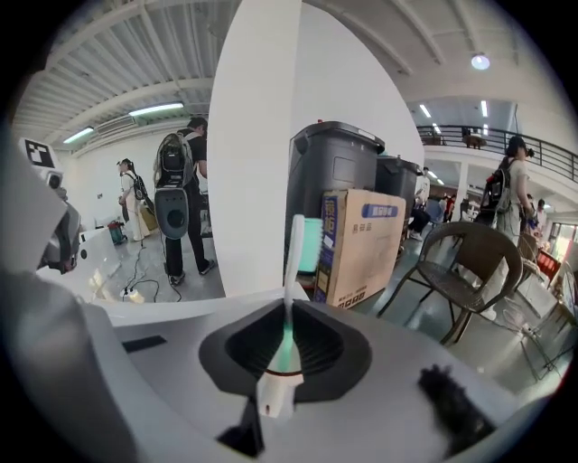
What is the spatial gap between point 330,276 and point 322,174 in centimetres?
53.3

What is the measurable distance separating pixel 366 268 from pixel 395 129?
2520 millimetres

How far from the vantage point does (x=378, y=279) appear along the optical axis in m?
0.846

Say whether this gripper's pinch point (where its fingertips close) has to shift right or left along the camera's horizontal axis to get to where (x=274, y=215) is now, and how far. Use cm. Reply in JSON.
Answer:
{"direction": "left", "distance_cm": 5.0}

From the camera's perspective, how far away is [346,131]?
0.571 m

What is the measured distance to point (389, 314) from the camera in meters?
0.714

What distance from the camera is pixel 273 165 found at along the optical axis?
38.5cm

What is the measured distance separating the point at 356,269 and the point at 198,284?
151.2 centimetres

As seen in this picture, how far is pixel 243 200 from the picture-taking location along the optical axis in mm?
389

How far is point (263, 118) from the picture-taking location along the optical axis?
32.1 centimetres

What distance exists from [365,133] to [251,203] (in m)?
0.702

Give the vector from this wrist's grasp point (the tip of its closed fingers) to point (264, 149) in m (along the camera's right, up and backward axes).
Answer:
(-0.072, 0.292, -0.252)

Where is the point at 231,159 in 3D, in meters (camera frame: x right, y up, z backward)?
(-0.165, 0.201, -0.335)

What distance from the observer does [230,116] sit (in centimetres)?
28.8

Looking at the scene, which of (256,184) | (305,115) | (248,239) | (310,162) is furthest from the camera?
(305,115)

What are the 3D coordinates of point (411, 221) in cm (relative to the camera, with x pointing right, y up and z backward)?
(226.5, 20.3, -207.7)

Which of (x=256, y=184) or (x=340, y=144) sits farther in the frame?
(x=340, y=144)

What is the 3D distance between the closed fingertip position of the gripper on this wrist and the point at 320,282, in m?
0.696

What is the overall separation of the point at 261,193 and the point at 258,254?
0.214m

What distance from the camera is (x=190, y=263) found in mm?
1547

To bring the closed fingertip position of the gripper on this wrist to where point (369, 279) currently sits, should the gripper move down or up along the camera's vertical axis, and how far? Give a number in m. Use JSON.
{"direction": "down", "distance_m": 0.257}

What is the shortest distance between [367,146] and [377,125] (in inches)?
60.09

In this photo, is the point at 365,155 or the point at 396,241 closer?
the point at 365,155

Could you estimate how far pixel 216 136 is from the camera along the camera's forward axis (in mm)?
296

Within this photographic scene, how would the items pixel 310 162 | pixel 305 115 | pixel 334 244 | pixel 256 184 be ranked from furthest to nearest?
pixel 305 115, pixel 310 162, pixel 334 244, pixel 256 184

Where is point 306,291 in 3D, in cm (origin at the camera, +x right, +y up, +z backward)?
(10.6, -41.1, -89.0)

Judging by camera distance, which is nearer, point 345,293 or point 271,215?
point 271,215
